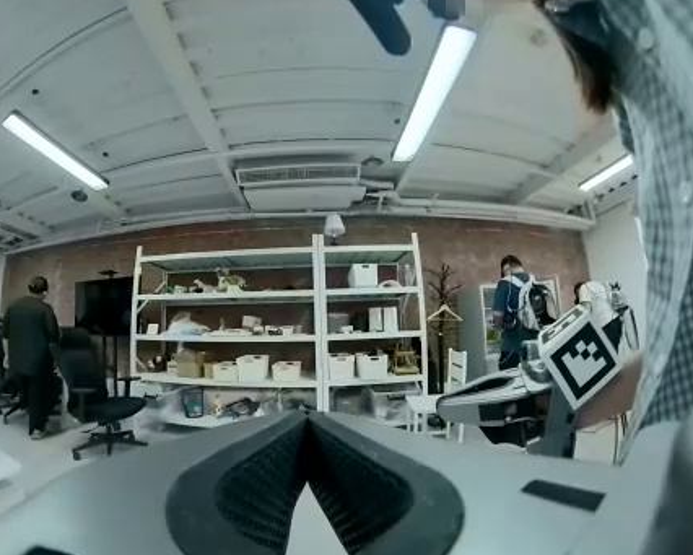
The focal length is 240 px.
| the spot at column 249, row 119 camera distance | 1.9 meters |
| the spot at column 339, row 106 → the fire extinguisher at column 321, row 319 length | Fire extinguisher not visible |
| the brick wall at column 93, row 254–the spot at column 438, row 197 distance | 5.2 meters |
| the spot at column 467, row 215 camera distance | 3.2 meters |
